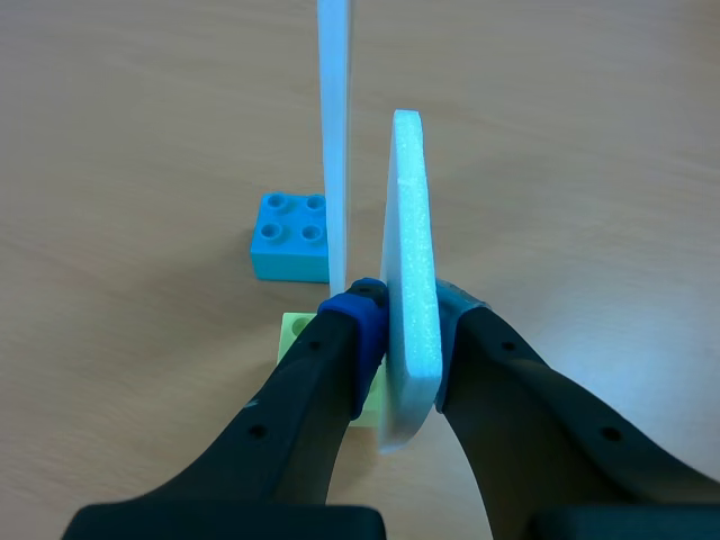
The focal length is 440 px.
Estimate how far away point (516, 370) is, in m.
0.081
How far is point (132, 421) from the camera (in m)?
0.151
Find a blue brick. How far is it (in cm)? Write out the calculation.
Location: (288, 235)
Endpoints: (289, 195), (289, 280)
Apparent size = 280 − 195 = 85 px
True size ≈ 3.5 cm
Distance = focal length × true size ÷ apparent size = 440 × 3.5 ÷ 85 = 18.1 cm
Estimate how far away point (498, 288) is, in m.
0.186
